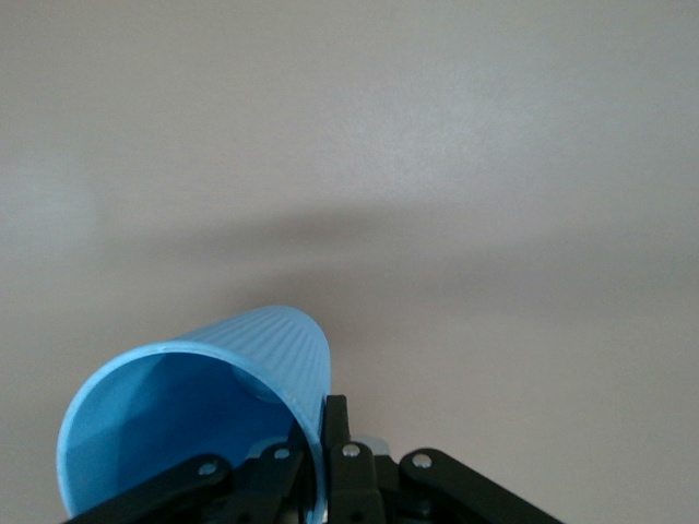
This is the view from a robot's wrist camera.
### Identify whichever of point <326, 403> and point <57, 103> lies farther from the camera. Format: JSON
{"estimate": "point <57, 103>"}

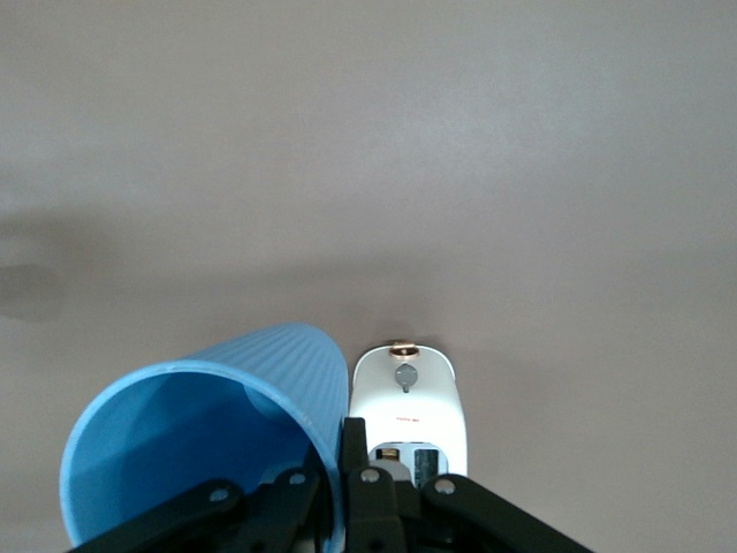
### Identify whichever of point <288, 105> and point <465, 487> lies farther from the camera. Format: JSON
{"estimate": "point <288, 105>"}

